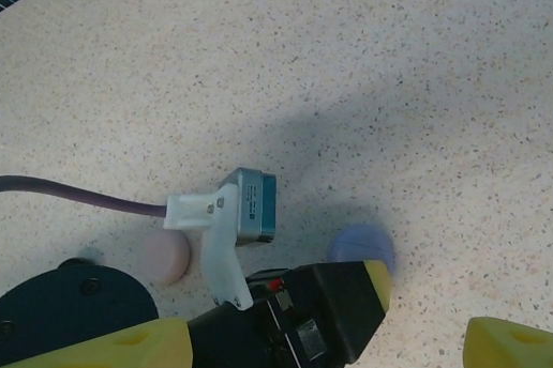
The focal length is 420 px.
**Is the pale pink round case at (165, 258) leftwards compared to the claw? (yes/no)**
yes

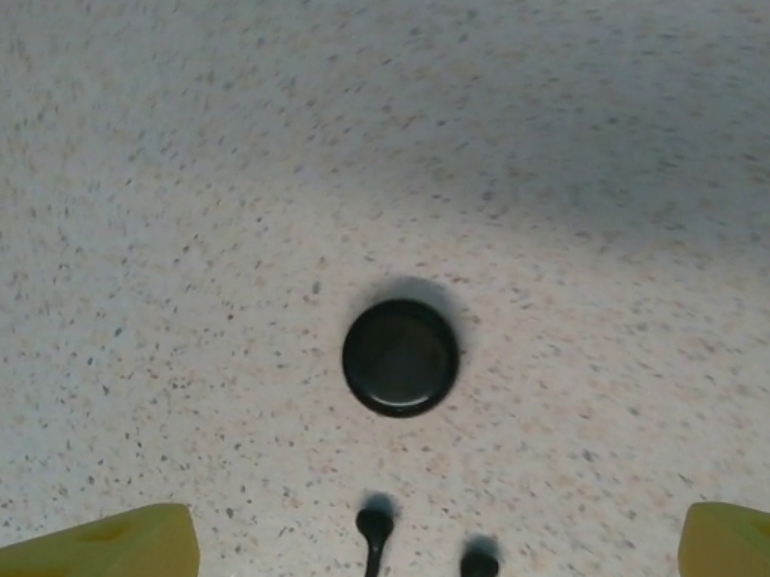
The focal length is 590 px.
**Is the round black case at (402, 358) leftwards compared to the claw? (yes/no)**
yes

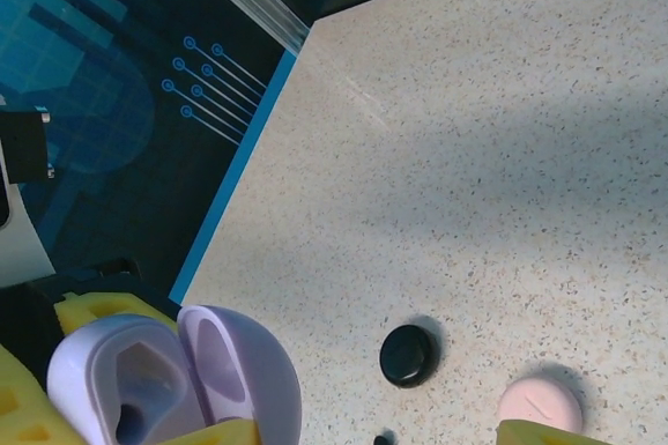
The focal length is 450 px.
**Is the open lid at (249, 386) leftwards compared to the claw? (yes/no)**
yes

